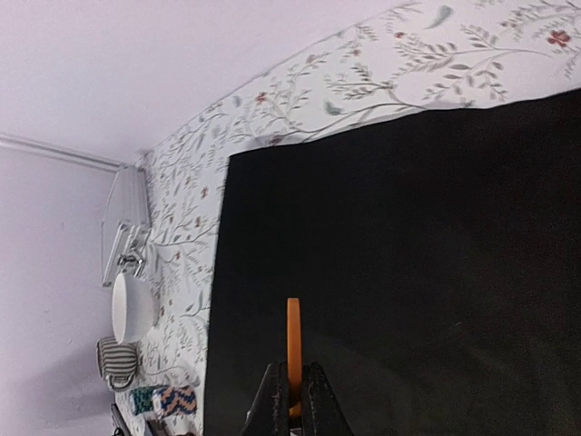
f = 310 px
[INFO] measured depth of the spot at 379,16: 23 centimetres
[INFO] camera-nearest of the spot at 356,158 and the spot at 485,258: the spot at 485,258
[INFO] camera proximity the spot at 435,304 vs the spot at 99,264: the spot at 435,304
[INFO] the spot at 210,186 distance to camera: 39 centimetres
